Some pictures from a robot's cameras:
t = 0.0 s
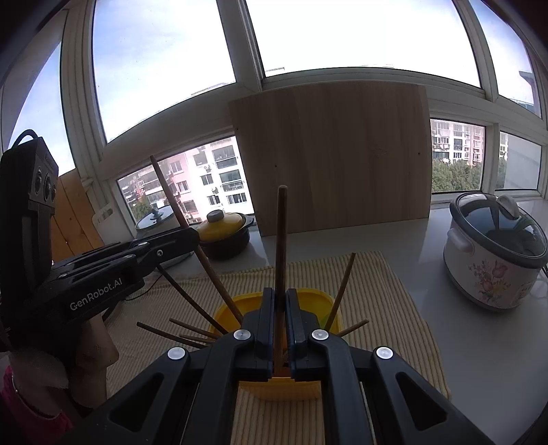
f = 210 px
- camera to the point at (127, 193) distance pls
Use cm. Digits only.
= 73
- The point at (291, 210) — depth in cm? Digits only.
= 60
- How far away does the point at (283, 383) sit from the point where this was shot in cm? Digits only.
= 15
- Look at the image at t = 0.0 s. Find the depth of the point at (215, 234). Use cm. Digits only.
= 54
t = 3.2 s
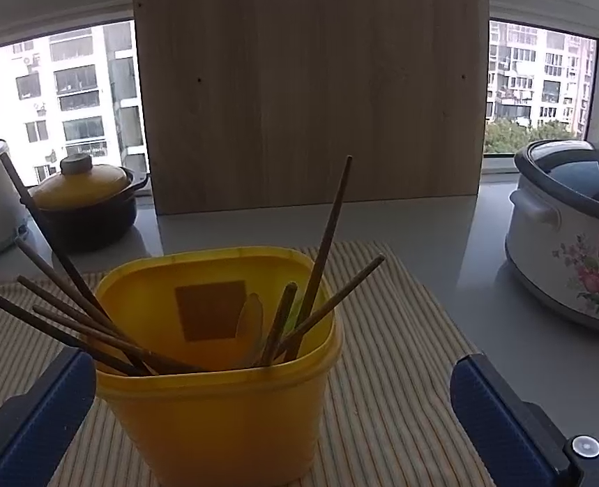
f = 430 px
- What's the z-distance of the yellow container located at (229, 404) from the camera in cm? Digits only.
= 20
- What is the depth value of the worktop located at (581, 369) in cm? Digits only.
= 36
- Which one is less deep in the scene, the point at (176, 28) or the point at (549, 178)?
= point at (549, 178)
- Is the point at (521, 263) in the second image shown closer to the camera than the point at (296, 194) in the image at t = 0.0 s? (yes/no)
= yes
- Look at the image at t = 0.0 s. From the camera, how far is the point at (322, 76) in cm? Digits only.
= 46
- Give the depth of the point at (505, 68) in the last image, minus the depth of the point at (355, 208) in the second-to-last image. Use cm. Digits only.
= 17
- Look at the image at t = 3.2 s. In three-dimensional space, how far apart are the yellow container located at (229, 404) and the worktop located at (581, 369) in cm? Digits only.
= 36
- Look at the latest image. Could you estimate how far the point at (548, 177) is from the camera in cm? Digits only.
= 39
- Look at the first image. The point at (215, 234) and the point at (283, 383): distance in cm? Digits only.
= 45
